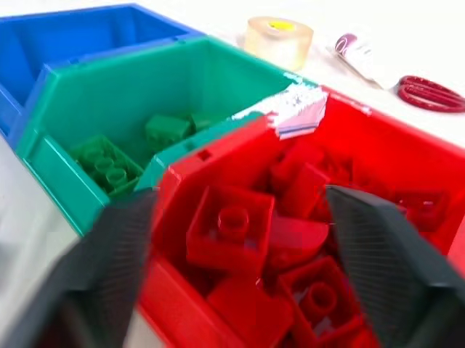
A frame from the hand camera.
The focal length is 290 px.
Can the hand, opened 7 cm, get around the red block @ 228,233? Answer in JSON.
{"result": true}
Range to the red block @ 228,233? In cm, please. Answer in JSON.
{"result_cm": 13.2}
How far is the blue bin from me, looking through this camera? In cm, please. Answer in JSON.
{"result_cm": 27.7}
